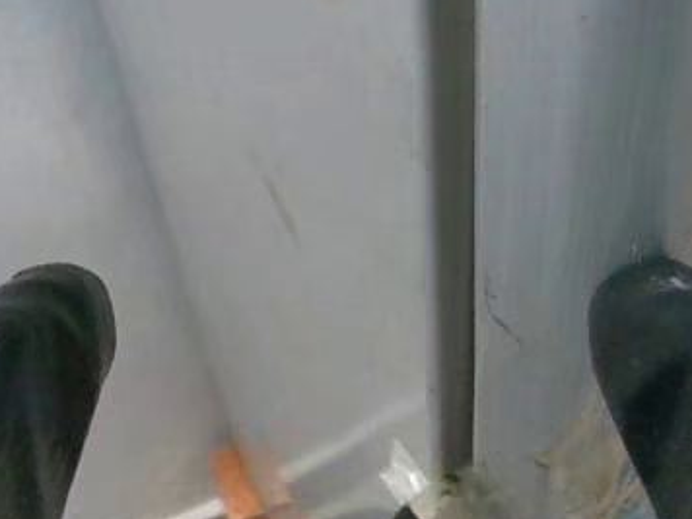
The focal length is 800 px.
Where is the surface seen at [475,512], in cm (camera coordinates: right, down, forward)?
(2.8, 5.5, 17.3)

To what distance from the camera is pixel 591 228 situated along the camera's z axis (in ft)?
0.326

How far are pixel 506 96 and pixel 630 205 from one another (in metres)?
0.021

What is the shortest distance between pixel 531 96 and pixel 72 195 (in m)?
0.561

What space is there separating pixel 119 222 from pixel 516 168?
22.29 inches

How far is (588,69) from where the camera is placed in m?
0.088

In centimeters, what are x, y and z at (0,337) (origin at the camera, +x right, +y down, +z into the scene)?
(-3.2, 0.7, 7.1)

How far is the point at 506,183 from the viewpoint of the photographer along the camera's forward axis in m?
0.111

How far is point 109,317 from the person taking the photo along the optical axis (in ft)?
0.333

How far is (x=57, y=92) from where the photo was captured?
558mm

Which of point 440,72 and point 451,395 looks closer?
point 440,72

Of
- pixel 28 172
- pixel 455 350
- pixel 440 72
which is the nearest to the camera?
pixel 440 72

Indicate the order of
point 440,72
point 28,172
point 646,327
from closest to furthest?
point 646,327 → point 440,72 → point 28,172

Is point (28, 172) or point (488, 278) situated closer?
point (488, 278)

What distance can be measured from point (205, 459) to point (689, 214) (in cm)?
79.5

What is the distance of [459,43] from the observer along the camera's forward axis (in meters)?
0.110

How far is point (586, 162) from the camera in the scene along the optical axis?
0.095 metres

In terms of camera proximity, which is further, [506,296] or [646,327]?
[506,296]

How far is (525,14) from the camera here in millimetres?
94

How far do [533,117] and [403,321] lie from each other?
0.235ft

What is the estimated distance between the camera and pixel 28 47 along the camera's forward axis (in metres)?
0.534

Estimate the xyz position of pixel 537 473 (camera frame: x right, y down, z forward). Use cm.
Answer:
(3.3, 3.7, 13.8)
